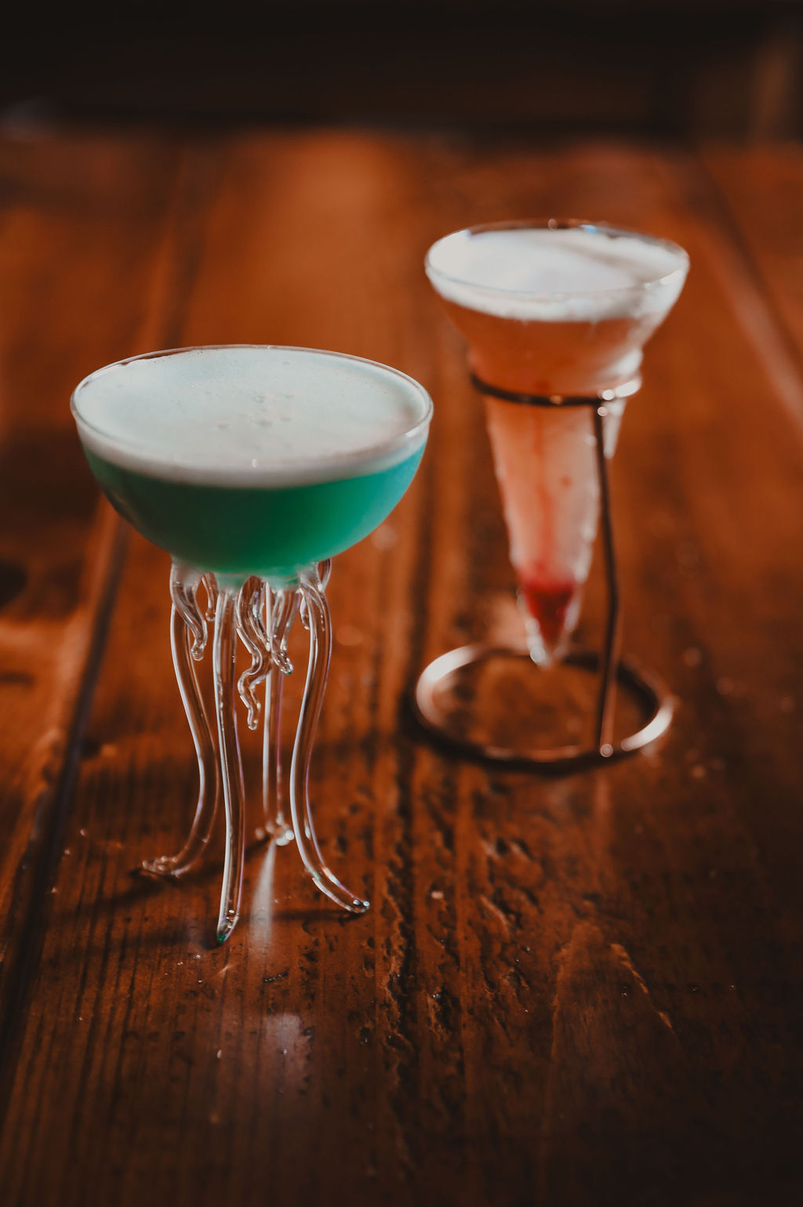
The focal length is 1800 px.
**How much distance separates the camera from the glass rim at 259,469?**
Around 45 cm.

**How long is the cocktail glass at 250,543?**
I'd guess 16 cm.

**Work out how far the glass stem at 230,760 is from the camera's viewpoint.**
About 51 cm from the camera.

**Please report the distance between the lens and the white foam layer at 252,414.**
Roughly 48 cm.

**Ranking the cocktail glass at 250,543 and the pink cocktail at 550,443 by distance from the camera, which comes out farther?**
The pink cocktail is more distant.

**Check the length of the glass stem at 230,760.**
I'd put the glass stem at 230,760 at 10 cm.

